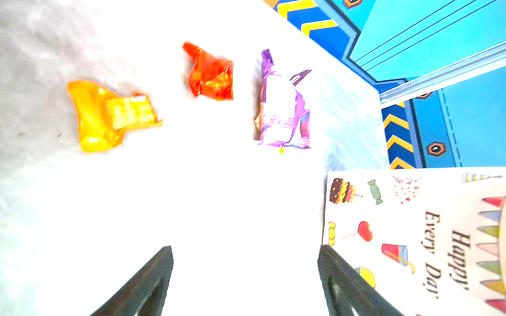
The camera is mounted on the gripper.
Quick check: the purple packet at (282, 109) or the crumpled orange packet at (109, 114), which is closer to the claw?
The nearer one: the crumpled orange packet.
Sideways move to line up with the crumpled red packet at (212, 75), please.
Probably 4.5 centimeters left.
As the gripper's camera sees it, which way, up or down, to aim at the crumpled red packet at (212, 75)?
Looks like up.
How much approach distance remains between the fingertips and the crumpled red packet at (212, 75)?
Estimated 20.9 centimeters.
